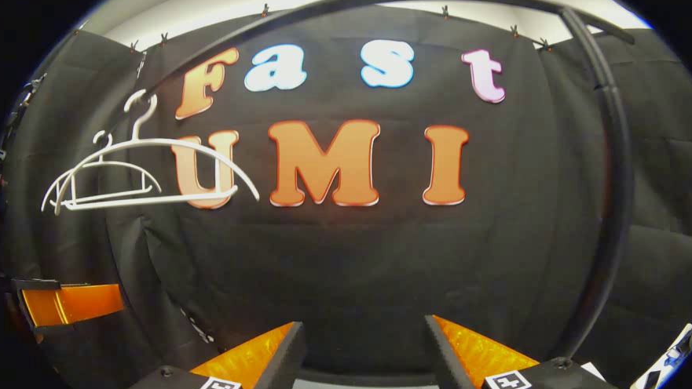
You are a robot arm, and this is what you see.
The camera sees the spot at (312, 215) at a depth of 33.1 in.
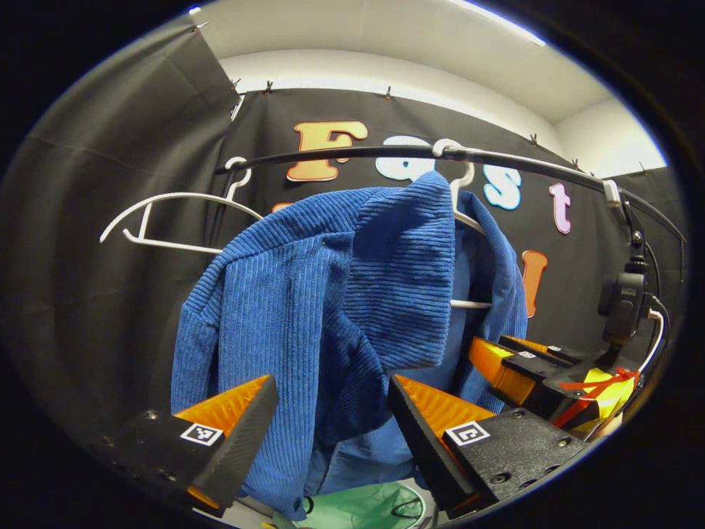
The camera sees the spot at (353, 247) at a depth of 7.0 in.
